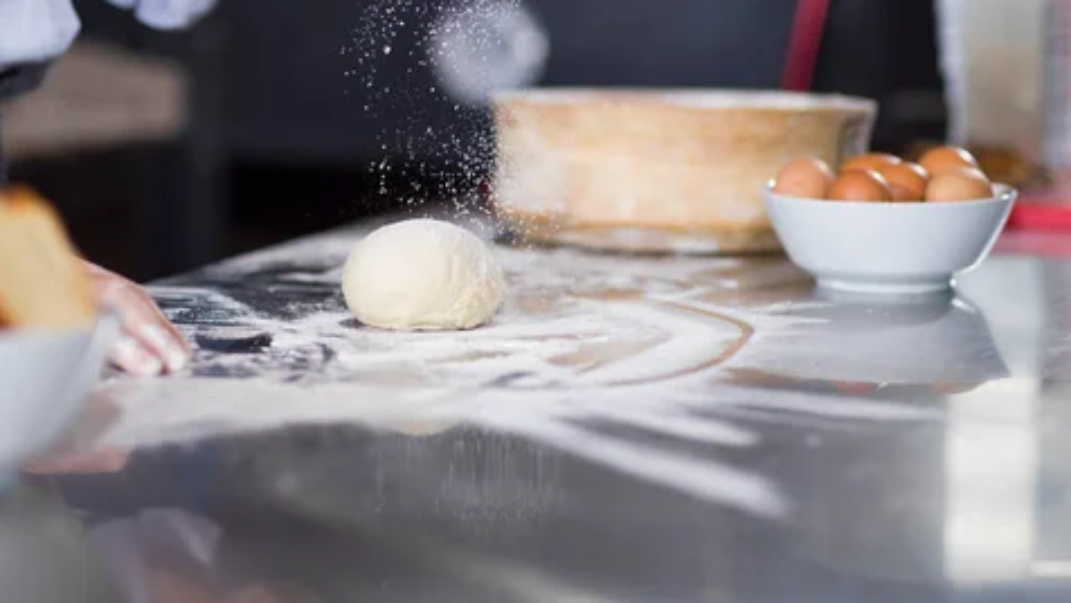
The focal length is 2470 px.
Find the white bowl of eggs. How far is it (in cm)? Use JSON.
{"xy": [887, 219], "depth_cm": 172.9}
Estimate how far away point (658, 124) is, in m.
1.959
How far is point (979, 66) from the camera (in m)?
2.405
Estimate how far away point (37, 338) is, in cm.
118.4
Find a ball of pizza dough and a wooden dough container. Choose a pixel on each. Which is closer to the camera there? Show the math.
Ball of pizza dough: at (424, 277), depth ≈ 160.2 cm
Wooden dough container: at (658, 163), depth ≈ 196.8 cm
Depths: 160.2 < 196.8
Answer: ball of pizza dough
